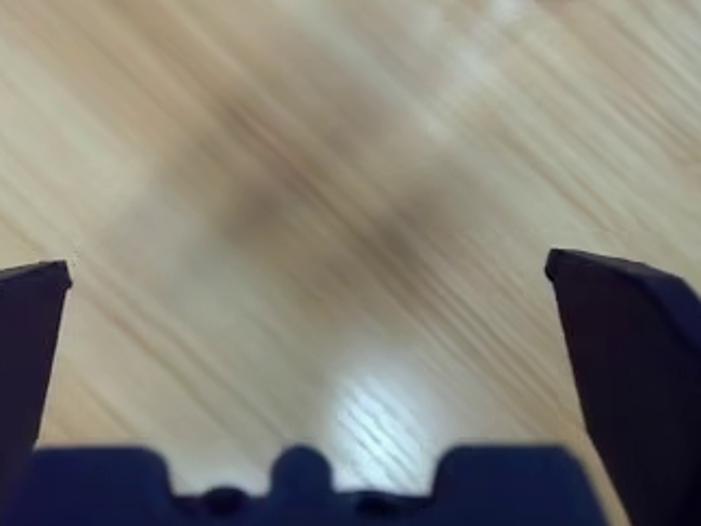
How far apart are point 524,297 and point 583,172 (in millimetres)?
52

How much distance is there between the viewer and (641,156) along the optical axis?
0.825 ft

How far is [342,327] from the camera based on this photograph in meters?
0.24

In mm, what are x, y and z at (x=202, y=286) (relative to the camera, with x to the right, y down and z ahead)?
(-55, 9, 236)

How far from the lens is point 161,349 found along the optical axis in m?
0.23

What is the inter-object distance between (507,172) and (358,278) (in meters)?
0.07

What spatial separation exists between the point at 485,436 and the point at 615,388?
14.6cm

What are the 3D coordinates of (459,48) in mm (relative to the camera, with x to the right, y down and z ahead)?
(40, -80, 249)

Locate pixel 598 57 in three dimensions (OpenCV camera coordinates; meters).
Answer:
(0.092, -0.077, 0.253)

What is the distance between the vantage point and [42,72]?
23.7cm

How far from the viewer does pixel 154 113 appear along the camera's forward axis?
9.41 inches

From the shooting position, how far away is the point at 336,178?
243 mm

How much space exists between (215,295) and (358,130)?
8.2 centimetres

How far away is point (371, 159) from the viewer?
244mm

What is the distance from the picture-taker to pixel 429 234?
244mm

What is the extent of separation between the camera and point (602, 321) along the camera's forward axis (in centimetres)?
10.6

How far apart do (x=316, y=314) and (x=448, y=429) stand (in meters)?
0.07

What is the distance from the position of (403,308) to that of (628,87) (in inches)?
4.65
